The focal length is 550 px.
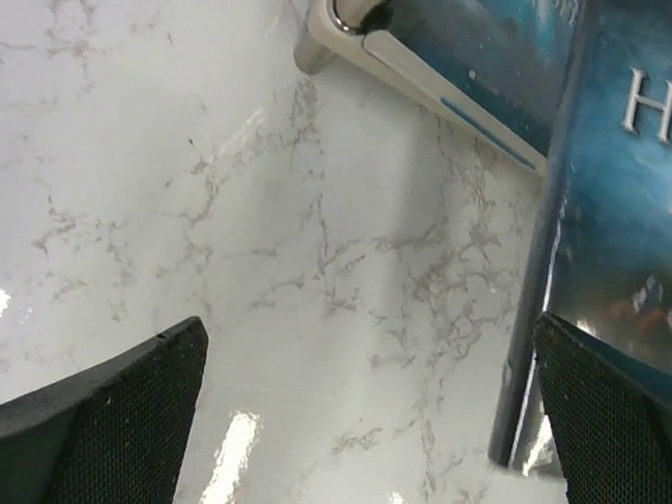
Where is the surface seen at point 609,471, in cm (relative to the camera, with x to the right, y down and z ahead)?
(5.1, 4.1, 9.8)

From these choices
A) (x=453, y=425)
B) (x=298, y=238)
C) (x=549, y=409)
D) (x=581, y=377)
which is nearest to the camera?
(x=581, y=377)

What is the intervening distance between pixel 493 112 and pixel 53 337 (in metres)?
0.29

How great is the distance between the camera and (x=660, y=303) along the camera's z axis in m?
0.20

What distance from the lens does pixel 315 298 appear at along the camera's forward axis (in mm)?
369

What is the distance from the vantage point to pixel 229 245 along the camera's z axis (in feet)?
1.14

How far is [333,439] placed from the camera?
0.36 m

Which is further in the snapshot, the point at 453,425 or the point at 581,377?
the point at 453,425

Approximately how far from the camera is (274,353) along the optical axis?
1.155 feet

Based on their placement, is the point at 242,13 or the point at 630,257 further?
the point at 242,13

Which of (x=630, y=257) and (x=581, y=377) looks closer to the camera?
(x=581, y=377)

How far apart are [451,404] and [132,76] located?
31.1cm

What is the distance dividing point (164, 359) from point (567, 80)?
180 millimetres

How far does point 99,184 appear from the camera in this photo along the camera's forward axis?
1.051 ft

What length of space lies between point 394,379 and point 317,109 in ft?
0.65

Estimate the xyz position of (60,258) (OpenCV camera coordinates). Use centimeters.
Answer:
(-14.9, 0.4, 30.7)

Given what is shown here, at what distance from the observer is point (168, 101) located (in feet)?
1.12

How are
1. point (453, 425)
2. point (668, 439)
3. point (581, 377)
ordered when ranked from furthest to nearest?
1. point (453, 425)
2. point (581, 377)
3. point (668, 439)

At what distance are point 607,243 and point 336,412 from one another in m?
0.22

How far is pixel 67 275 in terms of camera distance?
1.009ft

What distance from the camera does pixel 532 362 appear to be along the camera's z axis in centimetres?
19.3

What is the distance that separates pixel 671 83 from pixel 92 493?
23.3 centimetres

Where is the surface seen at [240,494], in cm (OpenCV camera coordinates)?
(-5.7, 14.7, 33.2)
